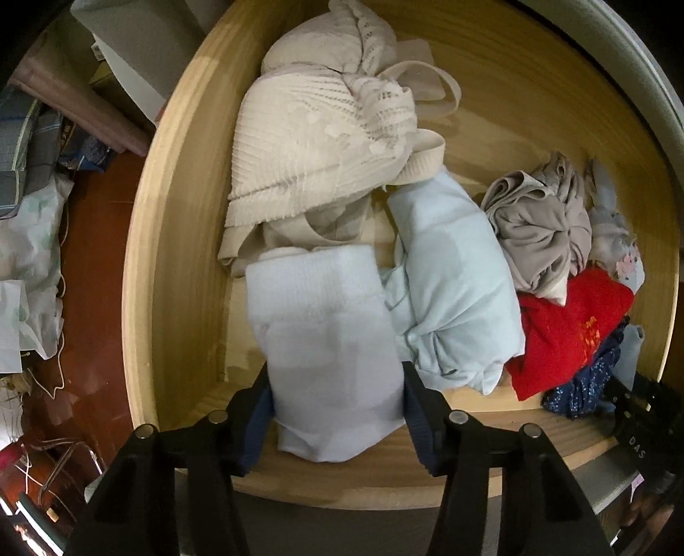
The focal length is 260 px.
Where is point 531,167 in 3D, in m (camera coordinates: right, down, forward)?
(0.148, -0.097, 0.143)

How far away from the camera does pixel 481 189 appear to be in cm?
14.5

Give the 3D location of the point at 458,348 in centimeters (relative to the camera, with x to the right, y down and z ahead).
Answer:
(5.7, 2.6, 11.3)

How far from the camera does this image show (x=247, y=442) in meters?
0.07

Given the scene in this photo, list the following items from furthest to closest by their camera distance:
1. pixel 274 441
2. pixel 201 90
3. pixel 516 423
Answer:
pixel 516 423 → pixel 274 441 → pixel 201 90

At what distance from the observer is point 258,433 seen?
0.08 m

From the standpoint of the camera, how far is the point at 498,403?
164 millimetres

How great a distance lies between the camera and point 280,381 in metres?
0.10

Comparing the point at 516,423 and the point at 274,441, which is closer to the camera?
the point at 274,441

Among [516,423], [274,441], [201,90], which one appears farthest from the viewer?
[516,423]

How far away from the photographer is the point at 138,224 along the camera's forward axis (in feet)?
0.23

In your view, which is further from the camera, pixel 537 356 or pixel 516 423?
pixel 516 423

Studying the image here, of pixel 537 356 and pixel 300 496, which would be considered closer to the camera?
pixel 300 496

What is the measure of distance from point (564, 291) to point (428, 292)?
0.08 m

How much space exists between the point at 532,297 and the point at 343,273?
105mm

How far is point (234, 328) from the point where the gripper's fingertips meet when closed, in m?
0.07

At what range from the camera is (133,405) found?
2.90 inches

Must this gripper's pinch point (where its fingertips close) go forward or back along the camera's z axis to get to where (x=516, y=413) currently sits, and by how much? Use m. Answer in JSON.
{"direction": "forward", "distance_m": 0.030}

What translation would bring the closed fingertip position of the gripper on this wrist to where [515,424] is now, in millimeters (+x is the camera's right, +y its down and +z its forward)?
(133, 62, 15)

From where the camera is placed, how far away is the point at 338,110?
0.08 metres

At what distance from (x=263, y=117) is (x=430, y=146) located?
0.07 meters

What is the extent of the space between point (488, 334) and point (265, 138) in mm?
128

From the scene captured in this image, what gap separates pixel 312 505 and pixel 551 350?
0.14 m

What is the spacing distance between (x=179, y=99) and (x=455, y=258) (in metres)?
0.13

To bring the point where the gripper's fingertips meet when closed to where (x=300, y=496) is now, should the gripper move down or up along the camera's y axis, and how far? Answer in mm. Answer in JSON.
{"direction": "down", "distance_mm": 45}

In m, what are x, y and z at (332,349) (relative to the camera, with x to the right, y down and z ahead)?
(-0.002, 0.021, 0.097)

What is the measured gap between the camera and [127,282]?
2.75 inches
